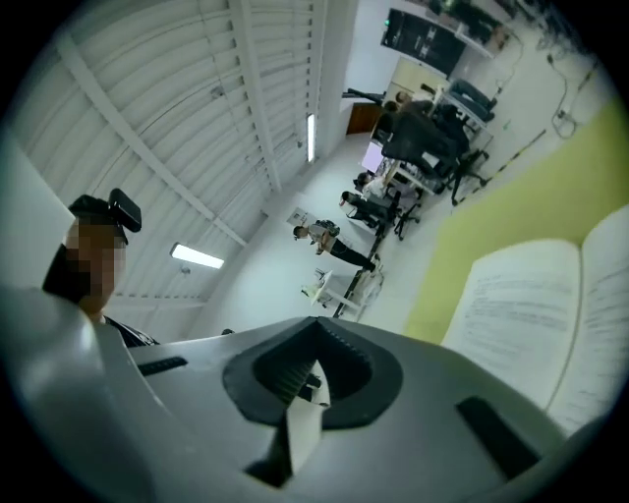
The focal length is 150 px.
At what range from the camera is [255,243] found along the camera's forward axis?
347.7 cm

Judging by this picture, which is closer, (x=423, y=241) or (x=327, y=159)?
(x=423, y=241)

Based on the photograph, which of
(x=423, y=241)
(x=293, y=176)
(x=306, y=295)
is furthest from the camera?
(x=293, y=176)

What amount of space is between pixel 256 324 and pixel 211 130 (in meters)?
3.589

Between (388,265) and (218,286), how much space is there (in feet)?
12.150

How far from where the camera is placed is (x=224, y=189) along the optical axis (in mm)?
2178

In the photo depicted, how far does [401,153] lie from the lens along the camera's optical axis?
3.866 ft

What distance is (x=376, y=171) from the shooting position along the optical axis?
277.5 centimetres

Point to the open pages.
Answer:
(530, 314)

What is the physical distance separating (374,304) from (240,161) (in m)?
3.094

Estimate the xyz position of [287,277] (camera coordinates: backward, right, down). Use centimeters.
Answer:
(-327.4, -64.9, 67.0)

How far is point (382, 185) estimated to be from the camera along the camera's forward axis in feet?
6.884

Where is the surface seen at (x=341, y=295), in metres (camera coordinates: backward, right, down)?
(-3.241, 0.567, 1.071)

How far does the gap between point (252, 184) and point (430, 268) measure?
3196mm

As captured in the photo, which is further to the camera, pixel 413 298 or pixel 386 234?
pixel 386 234

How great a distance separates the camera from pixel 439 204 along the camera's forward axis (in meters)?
1.608

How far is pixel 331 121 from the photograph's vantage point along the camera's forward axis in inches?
125.47

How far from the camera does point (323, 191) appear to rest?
3.833m
